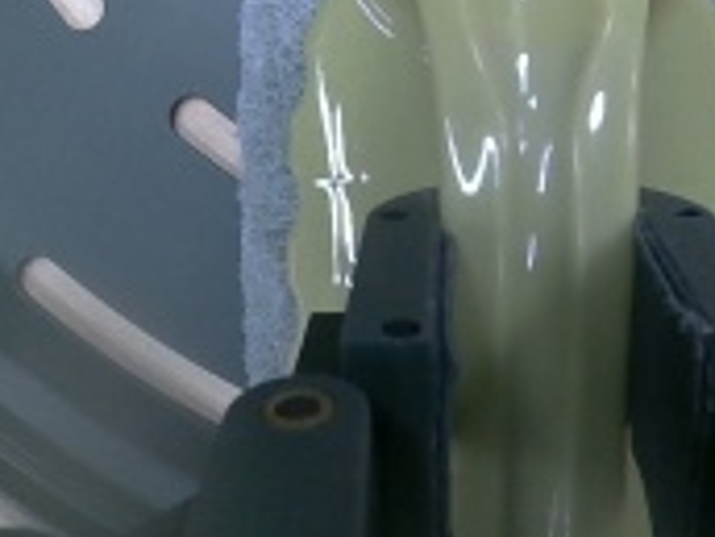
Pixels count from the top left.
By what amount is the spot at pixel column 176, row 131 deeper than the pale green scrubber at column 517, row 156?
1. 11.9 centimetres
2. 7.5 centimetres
2. 7.5 centimetres
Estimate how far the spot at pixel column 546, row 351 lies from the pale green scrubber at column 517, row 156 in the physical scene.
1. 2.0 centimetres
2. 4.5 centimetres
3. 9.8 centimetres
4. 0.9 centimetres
1. 2.0 centimetres
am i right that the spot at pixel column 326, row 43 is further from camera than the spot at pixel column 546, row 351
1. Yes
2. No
1. Yes
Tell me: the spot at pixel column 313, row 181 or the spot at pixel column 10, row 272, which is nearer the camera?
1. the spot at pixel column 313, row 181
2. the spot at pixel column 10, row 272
1. the spot at pixel column 313, row 181
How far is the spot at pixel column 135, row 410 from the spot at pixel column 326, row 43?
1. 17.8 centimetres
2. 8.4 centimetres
2. 8.4 centimetres
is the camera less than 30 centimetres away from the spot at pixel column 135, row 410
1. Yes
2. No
1. Yes
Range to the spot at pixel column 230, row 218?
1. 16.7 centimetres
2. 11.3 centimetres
1. 16.7 centimetres
